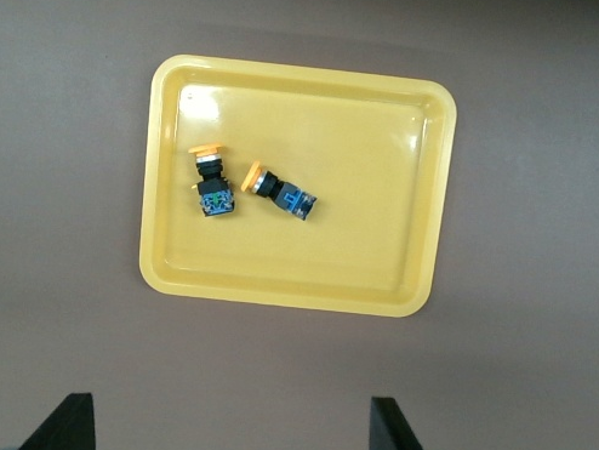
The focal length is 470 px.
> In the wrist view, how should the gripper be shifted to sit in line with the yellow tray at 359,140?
right 121 mm, up 126 mm
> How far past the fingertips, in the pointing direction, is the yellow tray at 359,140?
396 mm
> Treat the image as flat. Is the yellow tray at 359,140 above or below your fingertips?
above
